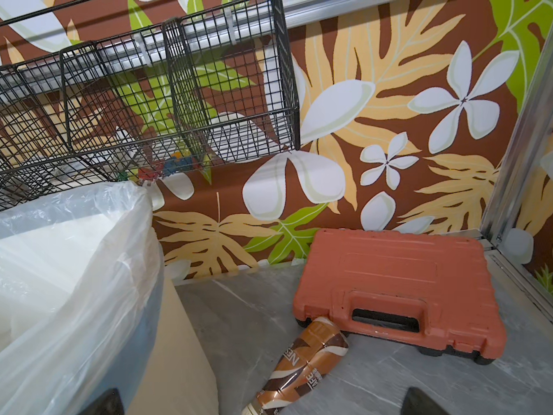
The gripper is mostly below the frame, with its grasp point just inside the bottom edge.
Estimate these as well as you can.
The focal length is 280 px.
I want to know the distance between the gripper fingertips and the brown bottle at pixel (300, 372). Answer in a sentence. From the fingertips, the distance to the brown bottle at pixel (300, 372) comes to 11.1 inches.
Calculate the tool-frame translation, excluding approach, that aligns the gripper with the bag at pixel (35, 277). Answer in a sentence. To center the bag at pixel (35, 277) on the tool axis, the gripper moves 9.5 inches left and 3.0 inches down.
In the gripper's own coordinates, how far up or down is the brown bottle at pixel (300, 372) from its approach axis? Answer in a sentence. The up/down move of the end effector in its own frame that lines it up with the brown bottle at pixel (300, 372) is 8.1 inches down.
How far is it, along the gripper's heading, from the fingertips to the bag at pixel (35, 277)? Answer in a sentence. Moving straight along its axis, the tool tip reaches the level of the bag at pixel (35, 277) after 7.7 inches.
